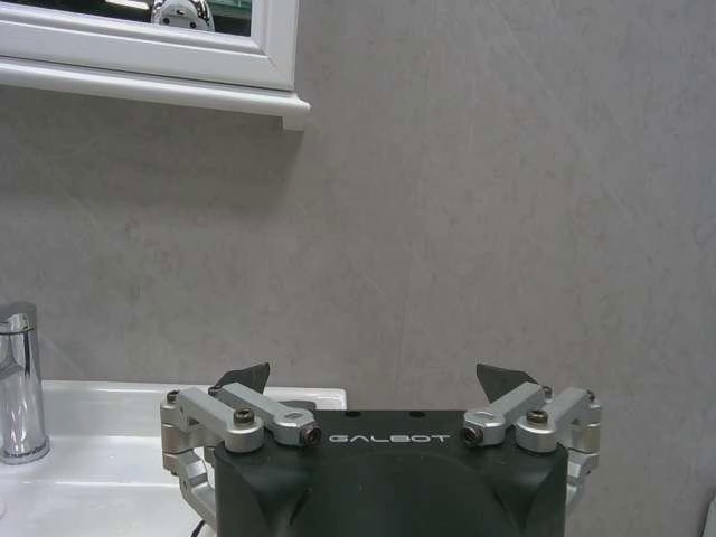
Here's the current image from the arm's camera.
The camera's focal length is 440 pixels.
<question>What's the range from the camera to the surface at (387, 53)?
a) 198.1 cm
b) 107.7 cm
c) 58.5 cm</question>
<answer>c</answer>
<question>Checking: how far is the surface at (96, 460) from my camera right now?
a) 26.6 cm
b) 54.0 cm</question>
<answer>b</answer>
<question>How far apart, point to point, are the surface at (326, 384) and the surface at (584, 514)?
a) 34.5 cm
b) 53.2 cm
c) 82.2 cm</question>
<answer>b</answer>
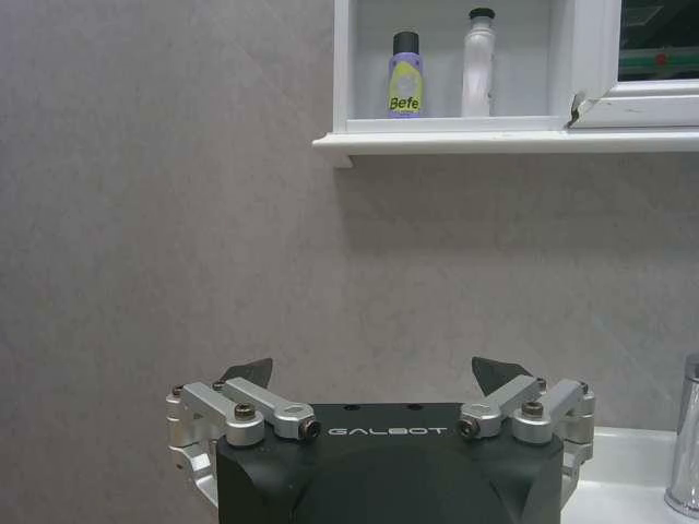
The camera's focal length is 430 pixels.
<question>What's the range from the camera to the surface at (162, 459)?
a) 15.8 cm
b) 42.7 cm
c) 26.0 cm
d) 70.3 cm</question>
<answer>d</answer>
<question>Checking: how far is the surface at (551, 242) from my camera right now?
a) 39.6 cm
b) 59.6 cm</question>
<answer>b</answer>
<question>How far apart, point to point, are the surface at (175, 287) and the surface at (654, 130)?
a) 67.5 cm
b) 45.8 cm
c) 31.1 cm
d) 99.4 cm</question>
<answer>a</answer>
